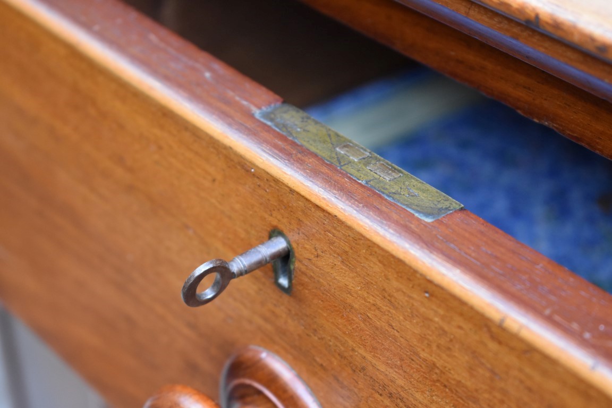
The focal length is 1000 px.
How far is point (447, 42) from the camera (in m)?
0.319
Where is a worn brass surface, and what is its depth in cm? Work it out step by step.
Position in the image: (360, 162)
Endpoints: (263, 109), (450, 212)
Apparent size = sqrt((450 - 263)^2 + (212 - 109)^2) = 213 px
Actual size ≈ 6.4 cm
Distance from the camera = focal length * actual size / apparent size = 1000 * 6.4 / 213 = 30.0 cm
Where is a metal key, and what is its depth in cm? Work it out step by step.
Position in the image: (238, 270)
Endpoints: (181, 292), (290, 251)
Apparent size = sqrt((290 - 181)^2 + (292 - 251)^2) = 116 px
Actual size ≈ 3.4 cm
Distance from the camera = focal length * actual size / apparent size = 1000 * 3.4 / 116 = 29.3 cm
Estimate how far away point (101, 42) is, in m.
0.349
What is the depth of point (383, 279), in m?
0.276
